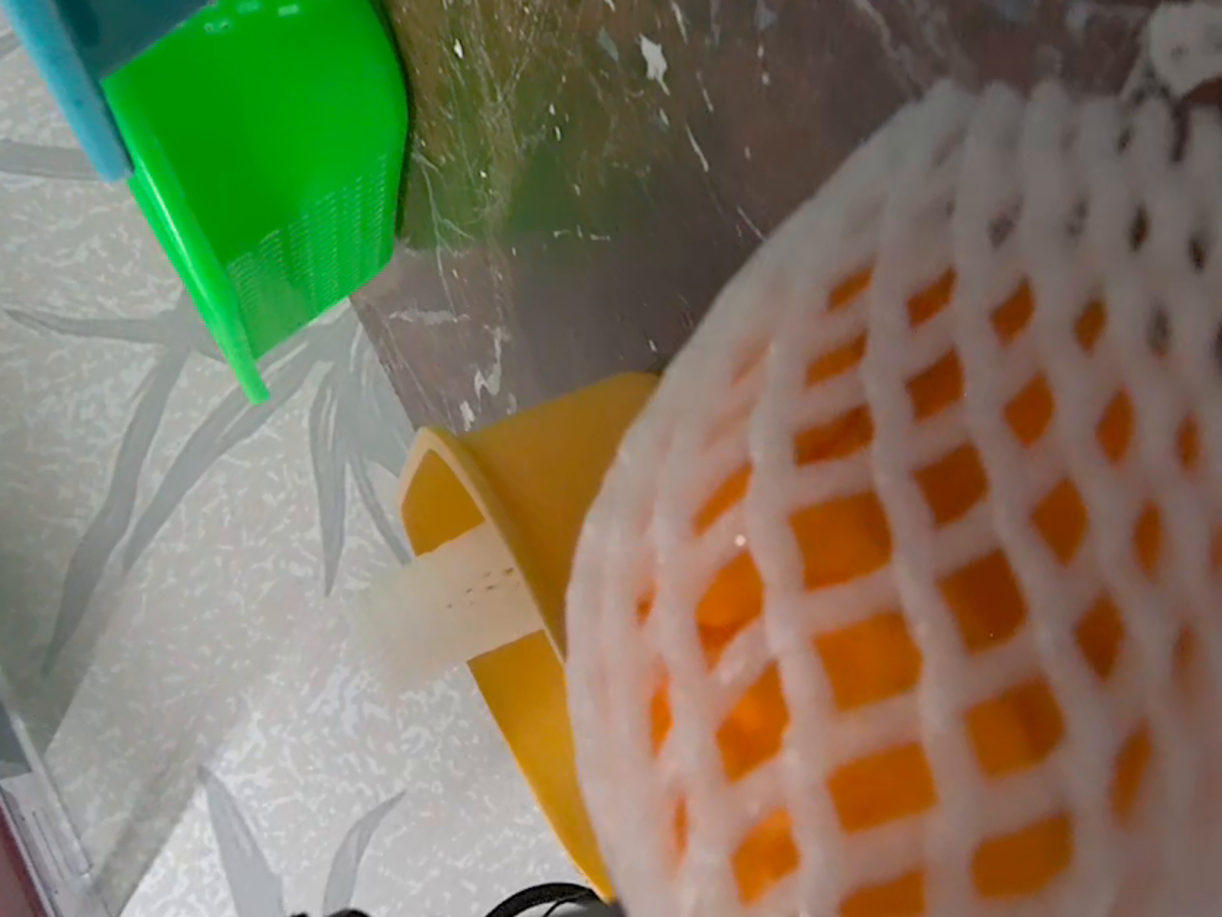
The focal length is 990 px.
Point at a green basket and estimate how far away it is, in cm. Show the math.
Location: (257, 107)
Edges: (158, 236), (404, 102)
Size in pixels = √((404 − 158)² + (236 − 102)²) = 280 px
True size ≈ 9.9 cm
Depth = focal length × true size ÷ size in pixels = 990 × 9.9 ÷ 280 = 35.0 cm
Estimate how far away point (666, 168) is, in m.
0.222
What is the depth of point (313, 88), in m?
0.338
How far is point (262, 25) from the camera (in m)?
0.326
